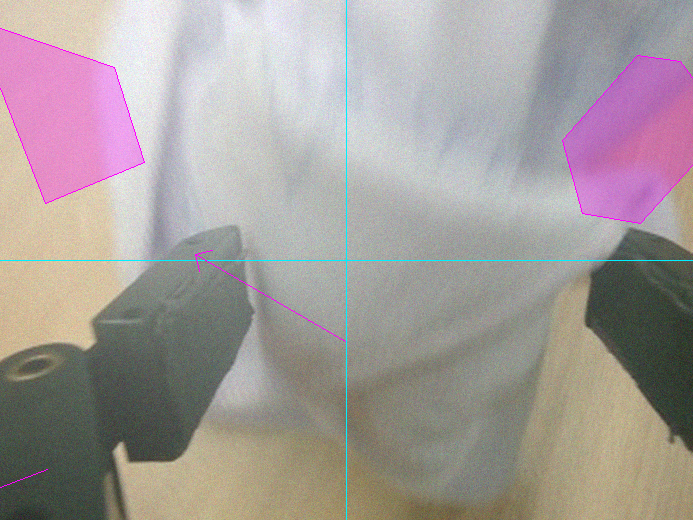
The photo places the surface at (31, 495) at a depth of 0.05 m.
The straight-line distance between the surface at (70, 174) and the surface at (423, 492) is 0.19 m.
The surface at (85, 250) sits 0.19 m from the camera.
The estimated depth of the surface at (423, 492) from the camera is 0.12 m.
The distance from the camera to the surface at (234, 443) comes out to 0.15 m.
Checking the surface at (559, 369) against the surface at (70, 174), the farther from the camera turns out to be the surface at (70, 174).
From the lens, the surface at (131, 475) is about 0.15 m away.
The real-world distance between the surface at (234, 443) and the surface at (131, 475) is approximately 0.03 m.
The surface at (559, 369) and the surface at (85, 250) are 0.18 m apart.
